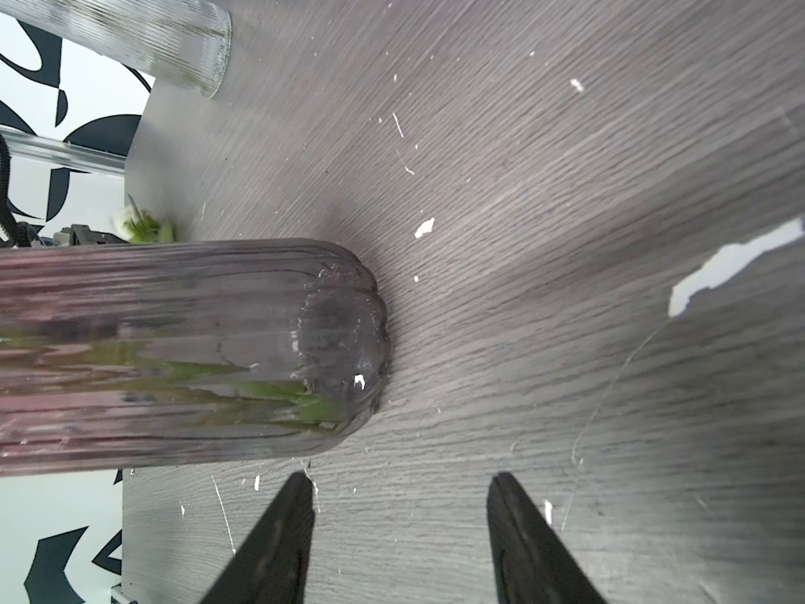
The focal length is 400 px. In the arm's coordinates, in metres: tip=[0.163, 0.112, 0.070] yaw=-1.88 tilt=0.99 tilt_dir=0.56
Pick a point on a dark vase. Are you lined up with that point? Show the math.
Dark vase: at (54, 359)
Spot straight below the gripper: (543, 432)
Offset right in the picture ≈ -0.115 m
Offset up in the picture ≈ 0.024 m
Picture right, in the arm's axes = (cos(yaw), sin(yaw)) = (cos(-1.88), sin(-1.88)) = (-0.304, -0.953)
Picture up, in the arm's axes = (-sin(yaw), cos(yaw)) = (0.953, -0.304)
Move = offset right * picture right + offset up * picture up = -0.115 * (-0.304, -0.953) + 0.024 * (0.953, -0.304) = (0.058, 0.102) m
New position = tip + move = (0.163, 0.112) + (0.058, 0.102) = (0.221, 0.214) m
Distance to move = sqrt(0.058^2 + 0.102^2) = 0.117 m
Lined up (within 0.02 m)? 0.117 >= 0.02, so no
